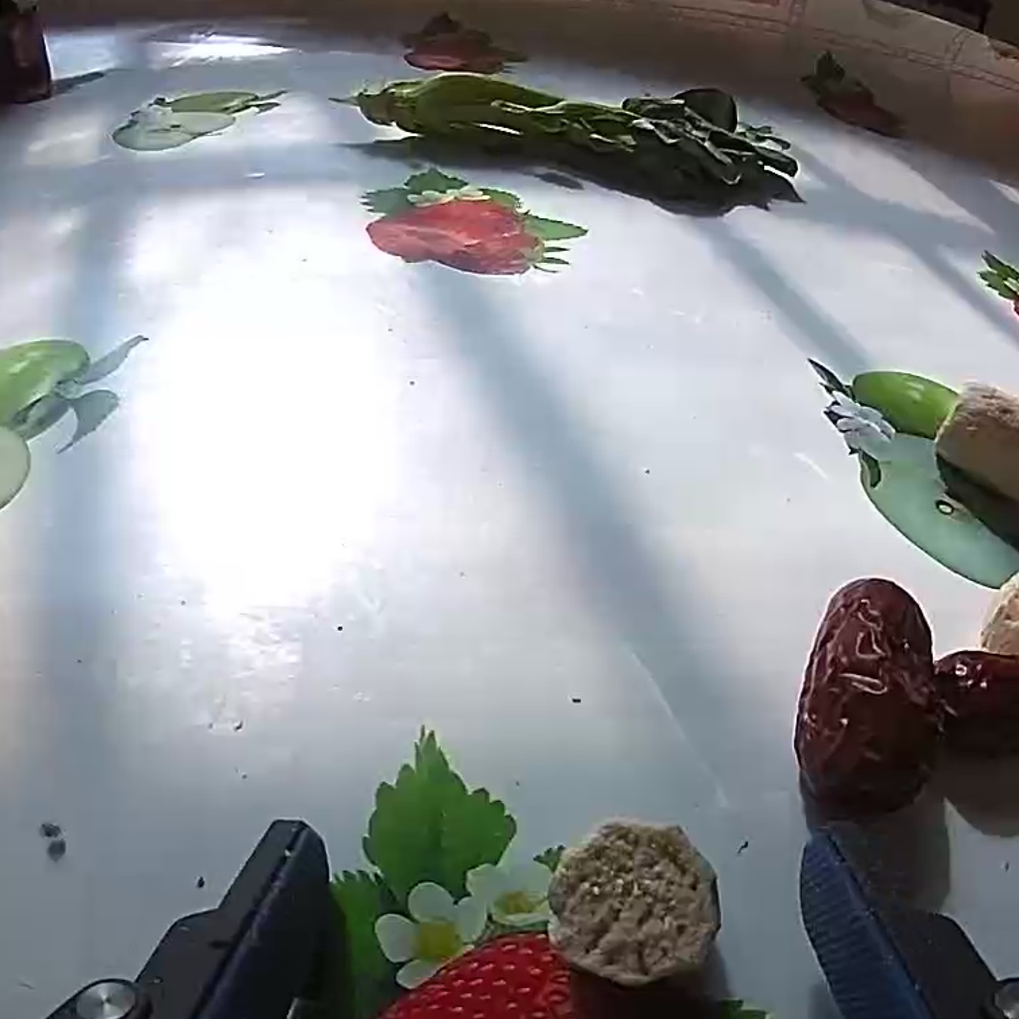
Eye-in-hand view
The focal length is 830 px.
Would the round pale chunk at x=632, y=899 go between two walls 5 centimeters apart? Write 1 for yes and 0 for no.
1
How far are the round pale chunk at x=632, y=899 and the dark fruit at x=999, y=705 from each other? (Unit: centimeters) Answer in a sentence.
The distance from the round pale chunk at x=632, y=899 to the dark fruit at x=999, y=705 is 8.5 centimeters.
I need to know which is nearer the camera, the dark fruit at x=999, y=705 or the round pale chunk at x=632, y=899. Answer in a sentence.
Comparing the dark fruit at x=999, y=705 and the round pale chunk at x=632, y=899, the smaller distance from the camera belongs to the round pale chunk.
